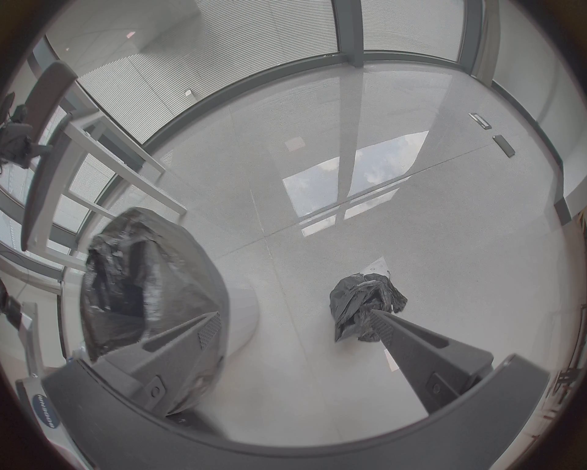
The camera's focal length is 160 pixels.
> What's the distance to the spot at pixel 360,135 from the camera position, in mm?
Looking through the camera, the spot at pixel 360,135 is about 408 millimetres away.
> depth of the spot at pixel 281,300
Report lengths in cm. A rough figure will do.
The spot at pixel 281,300 has a depth from the camera of 30 centimetres.
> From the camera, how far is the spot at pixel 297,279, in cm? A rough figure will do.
From the viewpoint of this photo, the spot at pixel 297,279 is 31 centimetres away.
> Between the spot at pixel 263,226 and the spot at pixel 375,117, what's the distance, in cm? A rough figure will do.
The real-world distance between the spot at pixel 263,226 and the spot at pixel 375,117 is approximately 52 centimetres.
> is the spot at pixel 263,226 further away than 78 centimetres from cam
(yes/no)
No
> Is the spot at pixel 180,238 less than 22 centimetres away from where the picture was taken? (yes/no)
Yes
